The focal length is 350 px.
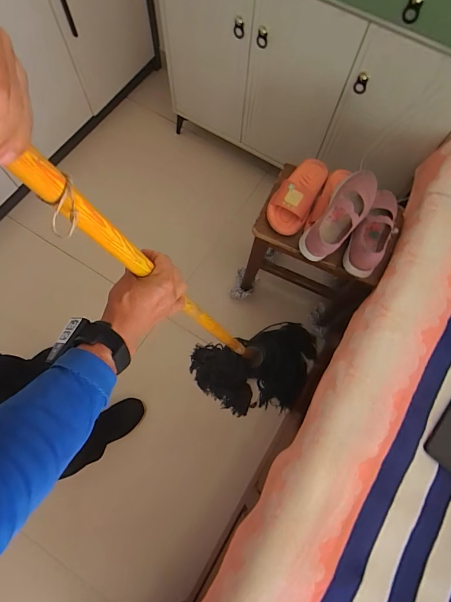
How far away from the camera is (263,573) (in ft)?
1.968

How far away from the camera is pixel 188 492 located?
3.745 feet

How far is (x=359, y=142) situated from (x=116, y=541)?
1460 mm

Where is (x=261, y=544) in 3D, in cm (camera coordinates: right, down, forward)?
(6.5, 44.7, 63.4)

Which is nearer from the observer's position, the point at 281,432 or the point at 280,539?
the point at 280,539

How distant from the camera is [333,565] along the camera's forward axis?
596mm

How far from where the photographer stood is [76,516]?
111.8 cm

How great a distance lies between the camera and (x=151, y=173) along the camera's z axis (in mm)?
1715

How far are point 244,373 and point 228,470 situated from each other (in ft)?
1.048

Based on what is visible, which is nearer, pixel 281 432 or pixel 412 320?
pixel 412 320

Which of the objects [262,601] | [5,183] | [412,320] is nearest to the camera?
[262,601]

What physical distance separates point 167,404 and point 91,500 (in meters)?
0.389

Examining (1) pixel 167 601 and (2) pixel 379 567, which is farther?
(1) pixel 167 601

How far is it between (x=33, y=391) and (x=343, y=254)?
72.9 centimetres

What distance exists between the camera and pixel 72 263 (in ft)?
4.793

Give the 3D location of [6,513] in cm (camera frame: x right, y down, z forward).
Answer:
(-16.8, 16.3, 26.5)

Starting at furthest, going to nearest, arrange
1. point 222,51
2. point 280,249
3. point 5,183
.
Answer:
point 5,183 → point 222,51 → point 280,249

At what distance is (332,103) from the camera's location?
40.59 inches

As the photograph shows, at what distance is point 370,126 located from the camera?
1016 mm

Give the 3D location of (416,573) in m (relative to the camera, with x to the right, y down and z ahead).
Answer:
(0.338, 0.481, 0.610)

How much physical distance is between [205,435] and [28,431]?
950 mm

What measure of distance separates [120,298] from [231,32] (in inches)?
39.53

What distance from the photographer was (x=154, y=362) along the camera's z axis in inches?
47.82
